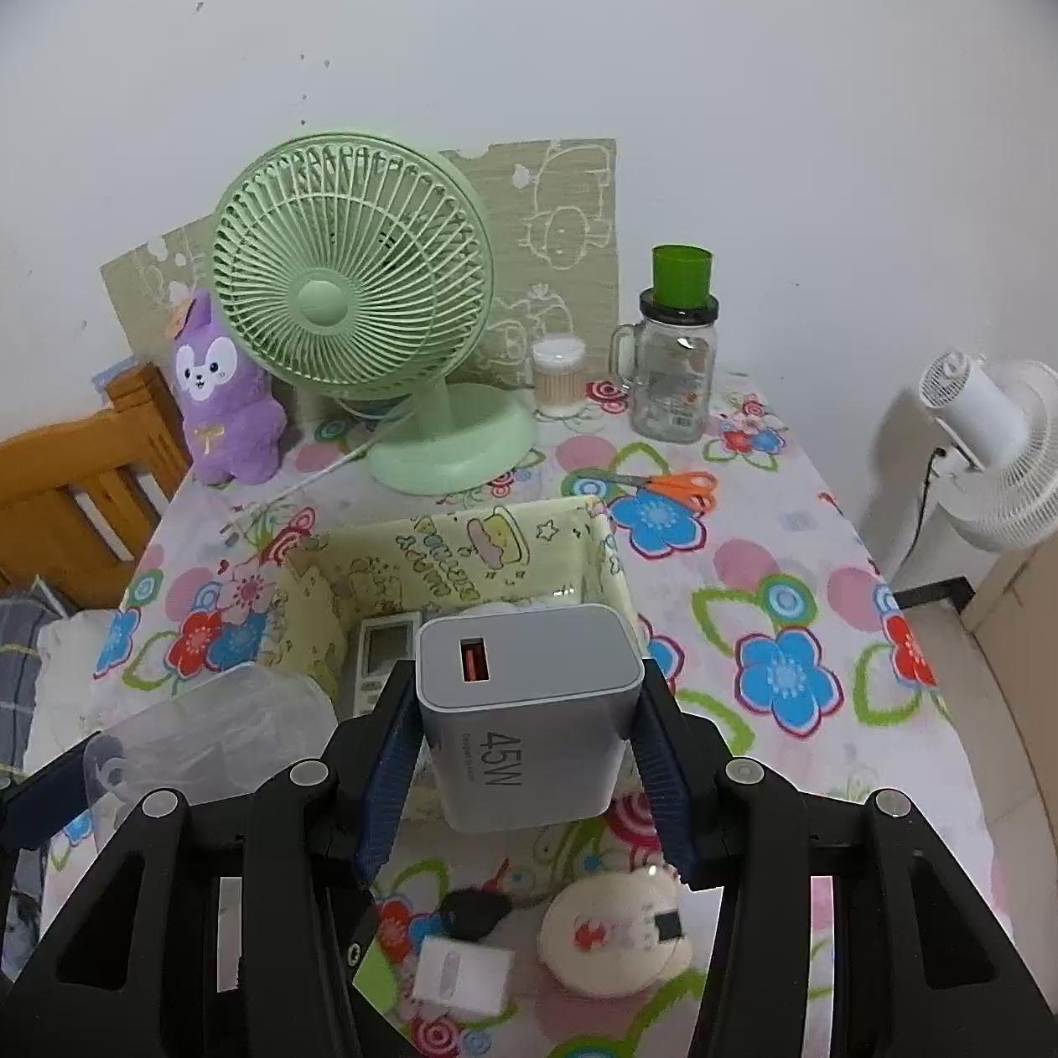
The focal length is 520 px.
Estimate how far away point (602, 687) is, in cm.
9.9
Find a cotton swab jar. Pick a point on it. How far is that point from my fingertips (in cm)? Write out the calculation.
Where the fingertips would meet: pixel (530, 684), depth ~ 12.9 cm
Cotton swab jar: pixel (560, 376), depth ~ 49.9 cm
Forward = object depth - fingertip depth = 49.9 - 12.9 = 37.0 cm
Right of the fingertips ~ 3.3 cm
Down from the fingertips ~ -20.3 cm
Straight-line distance = sqrt(forward**2 + right**2 + down**2) = sqrt(37.0**2 + 3.3**2 + (-20.3)**2) = 42.3 cm
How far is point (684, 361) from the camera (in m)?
0.422
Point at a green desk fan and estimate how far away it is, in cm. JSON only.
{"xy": [355, 304], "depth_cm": 29.4}
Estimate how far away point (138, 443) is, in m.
0.530
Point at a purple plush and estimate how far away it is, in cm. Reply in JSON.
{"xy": [225, 396], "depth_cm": 45.4}
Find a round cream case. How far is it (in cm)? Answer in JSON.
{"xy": [614, 933], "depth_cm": 21.1}
